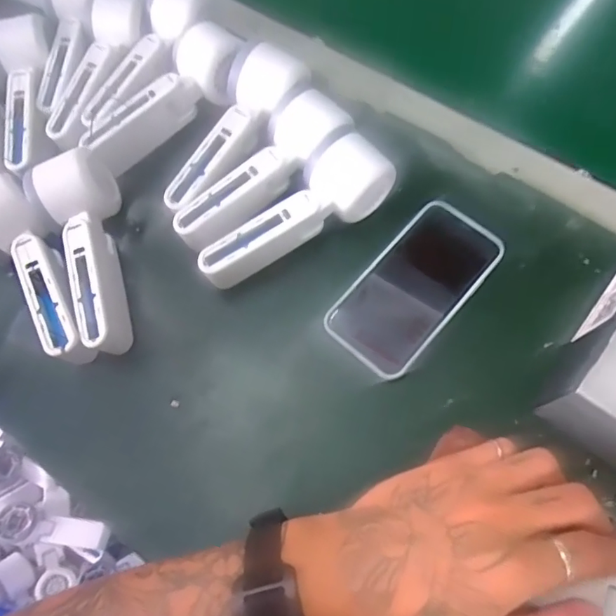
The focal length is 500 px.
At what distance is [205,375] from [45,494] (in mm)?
565

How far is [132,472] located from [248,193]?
22.7cm

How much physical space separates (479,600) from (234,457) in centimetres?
18.5

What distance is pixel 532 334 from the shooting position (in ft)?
1.25

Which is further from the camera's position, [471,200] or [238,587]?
[471,200]

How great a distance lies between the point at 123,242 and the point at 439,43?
0.67 m

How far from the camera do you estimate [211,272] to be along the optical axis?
1.220 ft

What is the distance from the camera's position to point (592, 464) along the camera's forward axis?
342 mm

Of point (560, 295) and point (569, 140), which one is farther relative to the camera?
point (569, 140)

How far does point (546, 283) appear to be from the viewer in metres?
0.39

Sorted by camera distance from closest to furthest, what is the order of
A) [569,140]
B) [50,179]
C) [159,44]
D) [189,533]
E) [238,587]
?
1. [238,587]
2. [189,533]
3. [50,179]
4. [159,44]
5. [569,140]

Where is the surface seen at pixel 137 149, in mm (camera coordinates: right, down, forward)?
(-144, -134, 422)

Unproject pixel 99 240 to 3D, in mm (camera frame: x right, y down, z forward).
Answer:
(-160, -52, 385)

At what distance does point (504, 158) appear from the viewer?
43.0cm

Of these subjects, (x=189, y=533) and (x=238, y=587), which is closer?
(x=238, y=587)

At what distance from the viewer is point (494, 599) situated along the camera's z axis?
0.23 metres

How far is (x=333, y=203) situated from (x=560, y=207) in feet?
0.60

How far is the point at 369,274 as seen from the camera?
0.39 m

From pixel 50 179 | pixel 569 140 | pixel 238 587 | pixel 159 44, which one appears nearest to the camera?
pixel 238 587

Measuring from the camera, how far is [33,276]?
364mm

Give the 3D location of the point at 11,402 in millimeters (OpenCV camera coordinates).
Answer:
(-227, 72, 383)

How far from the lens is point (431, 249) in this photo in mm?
397

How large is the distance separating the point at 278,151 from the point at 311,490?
0.26 meters
